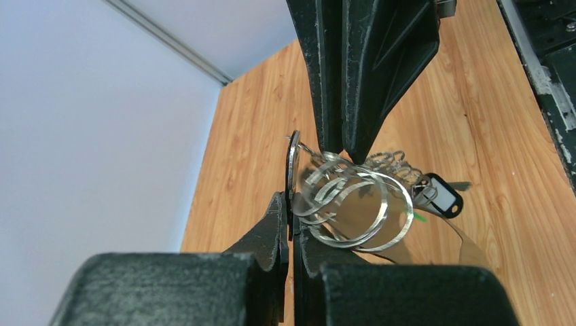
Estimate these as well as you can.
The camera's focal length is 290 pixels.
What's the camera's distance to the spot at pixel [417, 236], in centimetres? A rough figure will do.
35 centimetres
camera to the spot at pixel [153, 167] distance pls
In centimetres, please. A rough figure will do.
72 centimetres
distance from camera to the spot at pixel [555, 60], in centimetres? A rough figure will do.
33 centimetres
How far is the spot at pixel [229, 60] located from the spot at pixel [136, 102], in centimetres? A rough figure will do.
31 centimetres
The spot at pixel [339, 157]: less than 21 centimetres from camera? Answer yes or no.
yes
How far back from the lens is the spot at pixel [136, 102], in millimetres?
731 millimetres
